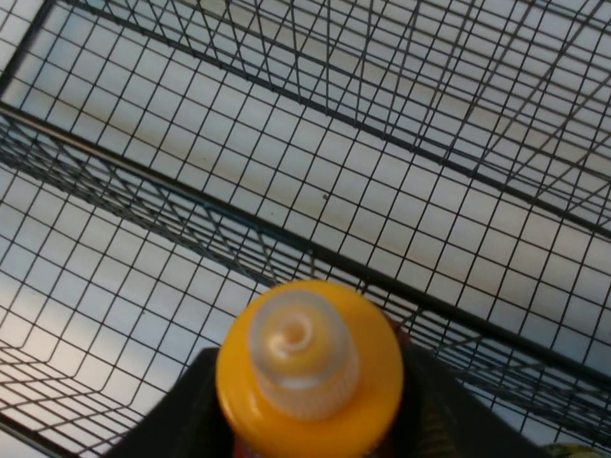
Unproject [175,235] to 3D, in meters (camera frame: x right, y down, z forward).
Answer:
(-0.064, 0.003, 0.285)

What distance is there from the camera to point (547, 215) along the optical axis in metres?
0.31

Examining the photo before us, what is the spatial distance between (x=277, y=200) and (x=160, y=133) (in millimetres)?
76

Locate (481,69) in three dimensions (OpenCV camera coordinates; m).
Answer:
(0.097, -0.088, 0.324)

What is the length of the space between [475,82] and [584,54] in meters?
0.06

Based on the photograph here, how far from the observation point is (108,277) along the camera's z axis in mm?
298

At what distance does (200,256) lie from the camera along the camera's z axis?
30.1 centimetres

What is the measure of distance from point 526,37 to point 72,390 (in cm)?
30.5

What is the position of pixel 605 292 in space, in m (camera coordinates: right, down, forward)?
(0.153, 0.033, 0.302)

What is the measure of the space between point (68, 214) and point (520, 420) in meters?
0.26

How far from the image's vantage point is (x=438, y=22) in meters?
0.33

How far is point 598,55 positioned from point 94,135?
0.28m

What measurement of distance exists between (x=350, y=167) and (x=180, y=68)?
113mm

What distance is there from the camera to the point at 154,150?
315 millimetres

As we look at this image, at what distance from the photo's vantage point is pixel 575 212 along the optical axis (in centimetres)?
31.2

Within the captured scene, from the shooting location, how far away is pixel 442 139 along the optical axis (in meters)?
0.32

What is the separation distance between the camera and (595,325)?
29.9 cm

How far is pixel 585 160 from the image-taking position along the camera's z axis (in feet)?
1.04
